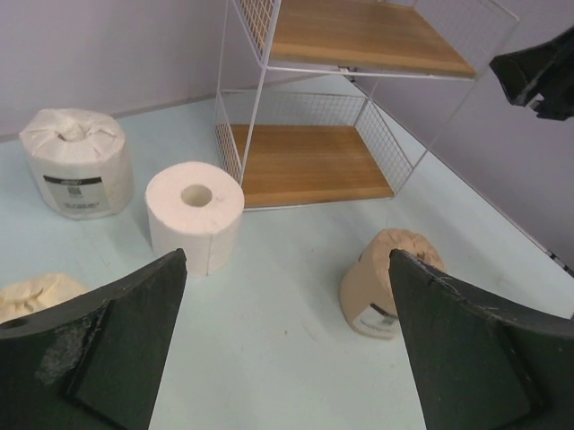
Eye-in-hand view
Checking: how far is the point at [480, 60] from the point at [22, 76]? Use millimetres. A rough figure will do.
Roughly 807 millimetres in a straight line.
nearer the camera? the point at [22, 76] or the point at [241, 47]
The point at [22, 76] sits closer.
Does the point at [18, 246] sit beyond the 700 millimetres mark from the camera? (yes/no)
No
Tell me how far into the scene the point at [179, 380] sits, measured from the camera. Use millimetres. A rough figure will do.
Roughly 379 millimetres.
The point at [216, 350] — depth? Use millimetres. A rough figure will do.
Depth: 408 millimetres.
